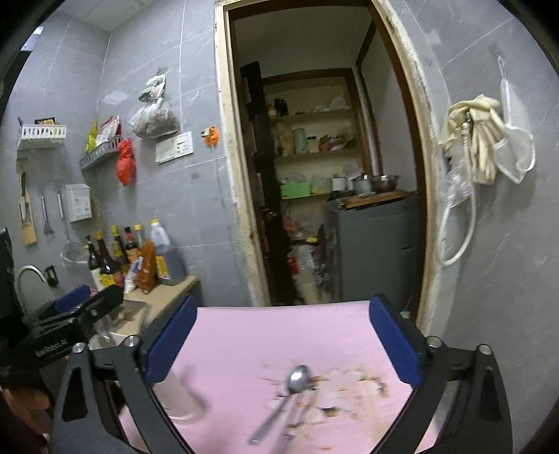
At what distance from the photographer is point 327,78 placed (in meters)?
1.59

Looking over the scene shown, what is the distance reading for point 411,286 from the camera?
1.12 metres

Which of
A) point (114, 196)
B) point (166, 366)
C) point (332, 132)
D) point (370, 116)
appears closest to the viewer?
point (166, 366)

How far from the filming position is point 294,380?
290 mm

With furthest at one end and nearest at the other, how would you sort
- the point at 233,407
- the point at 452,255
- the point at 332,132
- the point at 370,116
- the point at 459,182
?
the point at 332,132, the point at 370,116, the point at 452,255, the point at 459,182, the point at 233,407

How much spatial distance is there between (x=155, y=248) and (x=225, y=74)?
0.70 m

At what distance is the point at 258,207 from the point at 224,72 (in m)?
0.56

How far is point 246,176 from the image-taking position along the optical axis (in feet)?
2.42

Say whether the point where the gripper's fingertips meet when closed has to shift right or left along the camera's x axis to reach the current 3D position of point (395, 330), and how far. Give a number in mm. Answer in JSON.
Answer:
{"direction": "right", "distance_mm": 48}

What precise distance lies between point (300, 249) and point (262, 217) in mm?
458

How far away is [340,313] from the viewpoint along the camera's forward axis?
44.6 centimetres

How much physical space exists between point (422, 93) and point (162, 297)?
3.911 ft

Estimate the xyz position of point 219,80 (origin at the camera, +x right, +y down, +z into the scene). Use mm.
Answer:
(-227, -571, 613)

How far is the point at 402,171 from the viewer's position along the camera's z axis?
1185mm

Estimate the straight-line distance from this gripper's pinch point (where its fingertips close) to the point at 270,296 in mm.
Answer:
791

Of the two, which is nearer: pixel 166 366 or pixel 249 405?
pixel 166 366

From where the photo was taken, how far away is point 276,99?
176.2 cm

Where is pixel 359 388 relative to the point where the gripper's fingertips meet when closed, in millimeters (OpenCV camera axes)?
(123, 204, 131)

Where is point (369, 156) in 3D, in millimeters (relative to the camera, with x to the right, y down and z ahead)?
(781, -696, 1698)

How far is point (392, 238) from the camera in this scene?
1.05 m

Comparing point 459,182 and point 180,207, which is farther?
point 180,207

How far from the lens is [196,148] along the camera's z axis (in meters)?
0.69

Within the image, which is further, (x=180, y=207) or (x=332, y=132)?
(x=332, y=132)

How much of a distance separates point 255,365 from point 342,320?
0.681 ft

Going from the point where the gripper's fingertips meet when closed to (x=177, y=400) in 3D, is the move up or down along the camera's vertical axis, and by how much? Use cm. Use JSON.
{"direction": "down", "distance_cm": 18.8}

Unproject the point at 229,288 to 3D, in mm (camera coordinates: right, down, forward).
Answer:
(-202, 209, 812)

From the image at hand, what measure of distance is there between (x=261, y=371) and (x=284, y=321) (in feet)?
0.45
